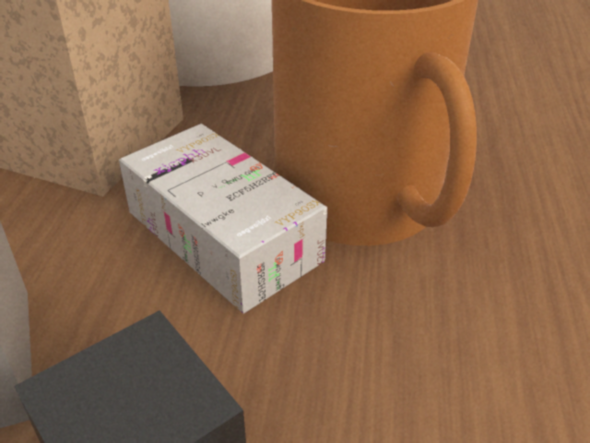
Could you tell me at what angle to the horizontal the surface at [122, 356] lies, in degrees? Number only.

0

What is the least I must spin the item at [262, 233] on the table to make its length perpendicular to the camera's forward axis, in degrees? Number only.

48

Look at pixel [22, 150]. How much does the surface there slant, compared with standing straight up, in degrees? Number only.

0

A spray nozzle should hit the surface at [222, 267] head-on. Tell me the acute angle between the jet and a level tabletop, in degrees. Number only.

0

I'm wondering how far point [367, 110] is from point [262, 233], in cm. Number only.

7

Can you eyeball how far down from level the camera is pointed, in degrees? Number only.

40

